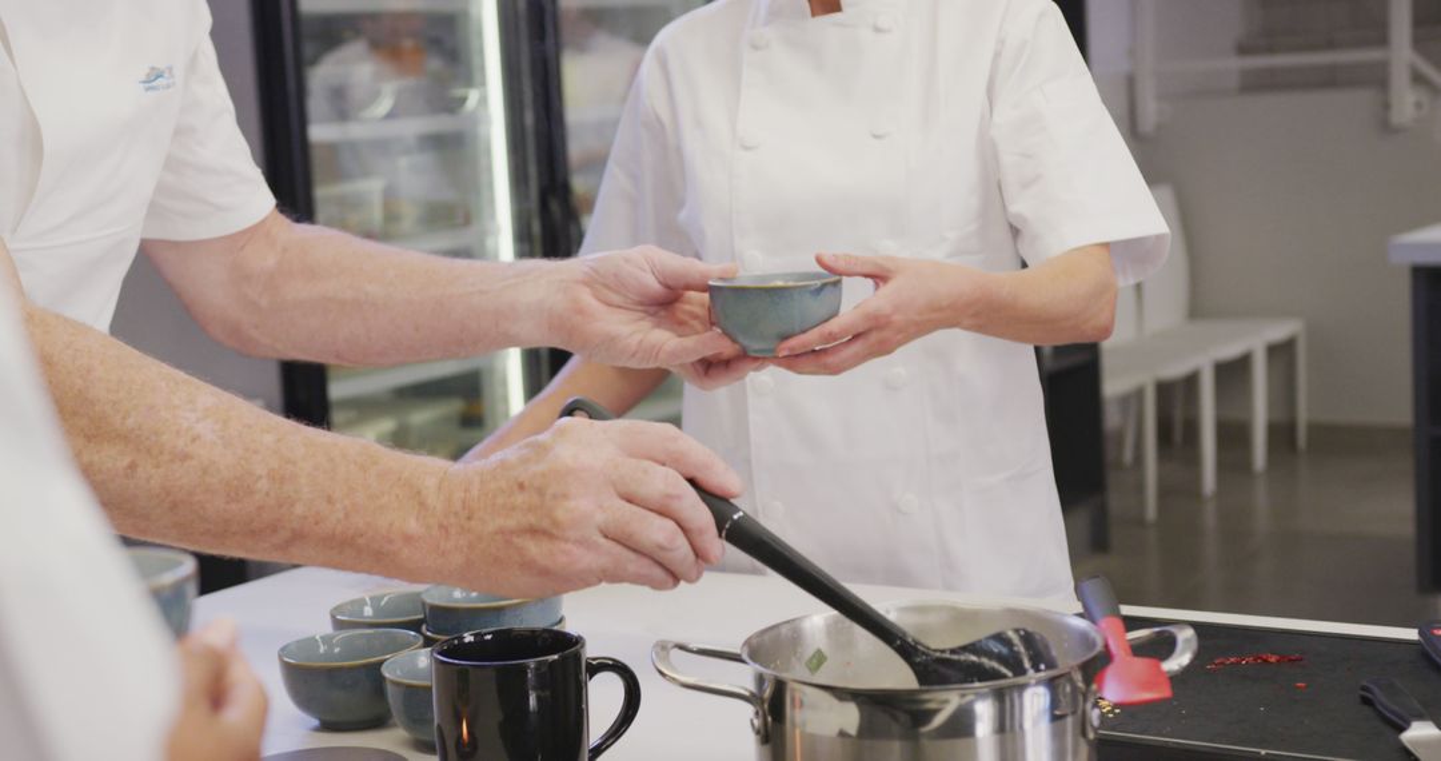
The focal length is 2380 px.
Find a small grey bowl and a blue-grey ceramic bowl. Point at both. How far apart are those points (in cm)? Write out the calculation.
Small grey bowl: pixel (483, 612), depth ≈ 179.3 cm
Blue-grey ceramic bowl: pixel (343, 674), depth ≈ 172.6 cm
Offset in the image plane ≈ 10.3 cm
Depth offset = 179.3 - 172.6 = 6.7 cm
Total distance = √(offset in the image plane² + depth offset²) = √(10.3² + 6.7²) = 12.3 cm
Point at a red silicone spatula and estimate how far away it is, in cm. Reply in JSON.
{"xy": [1122, 664], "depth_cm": 157.9}
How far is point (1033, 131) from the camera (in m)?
2.258
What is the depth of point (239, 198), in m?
2.246
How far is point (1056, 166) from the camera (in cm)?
223.9
